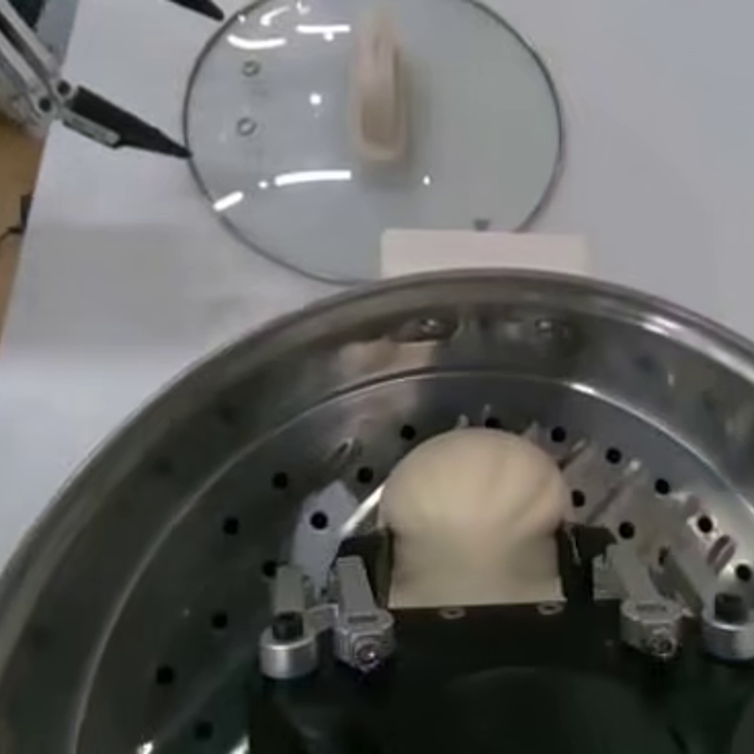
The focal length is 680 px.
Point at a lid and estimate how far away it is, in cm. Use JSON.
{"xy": [310, 199], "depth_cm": 47.2}
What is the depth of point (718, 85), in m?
0.55
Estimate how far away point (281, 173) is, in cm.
47.9
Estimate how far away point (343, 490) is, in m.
0.27
